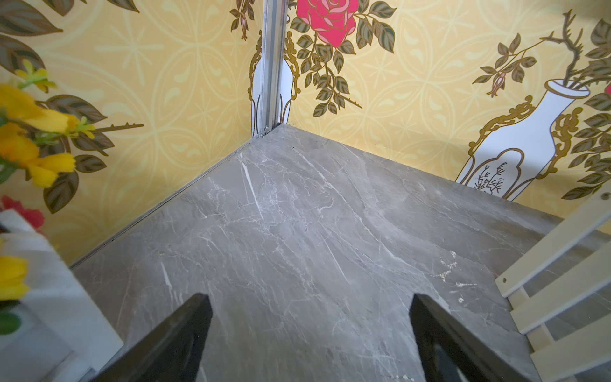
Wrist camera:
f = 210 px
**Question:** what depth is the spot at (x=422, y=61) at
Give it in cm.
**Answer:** ~41.2 cm

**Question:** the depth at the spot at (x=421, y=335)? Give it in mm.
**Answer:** ~87 mm

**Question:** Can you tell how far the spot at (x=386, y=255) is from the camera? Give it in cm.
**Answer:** ~27.2 cm

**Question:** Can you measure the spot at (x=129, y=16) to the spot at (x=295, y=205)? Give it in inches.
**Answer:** ~10.5 in

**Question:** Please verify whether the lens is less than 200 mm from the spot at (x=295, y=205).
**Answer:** no

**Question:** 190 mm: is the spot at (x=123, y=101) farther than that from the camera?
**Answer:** yes

